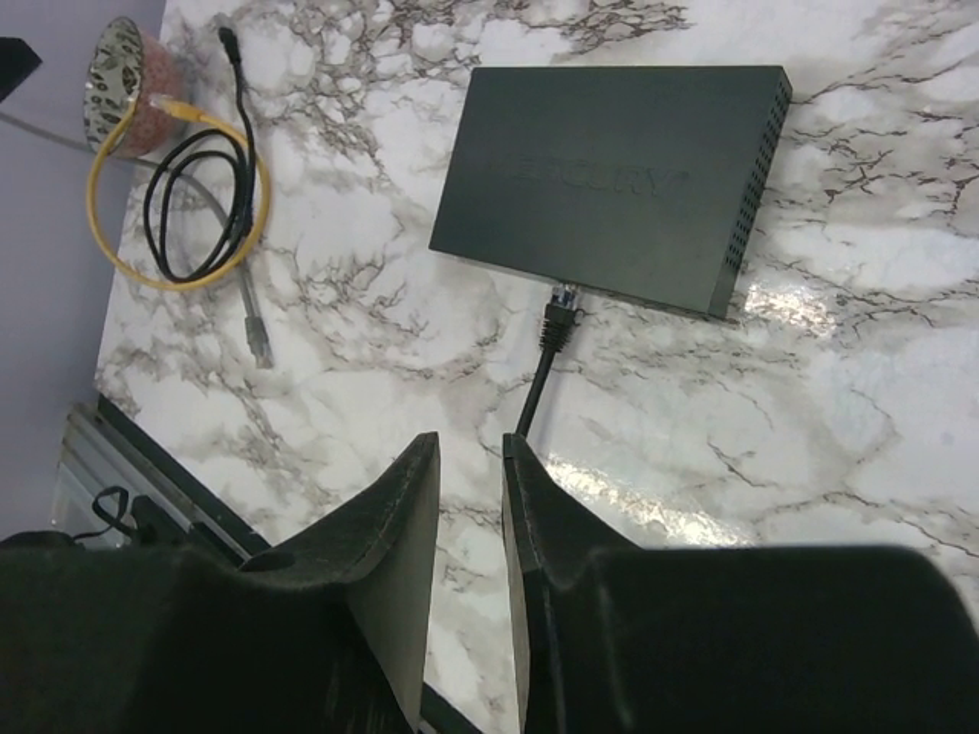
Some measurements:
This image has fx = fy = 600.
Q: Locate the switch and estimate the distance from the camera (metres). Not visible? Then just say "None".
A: [612, 184], 0.27 metres
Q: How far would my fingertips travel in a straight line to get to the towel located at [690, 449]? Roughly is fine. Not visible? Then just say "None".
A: None
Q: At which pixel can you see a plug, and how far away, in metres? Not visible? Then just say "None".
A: [559, 317], 0.29 metres
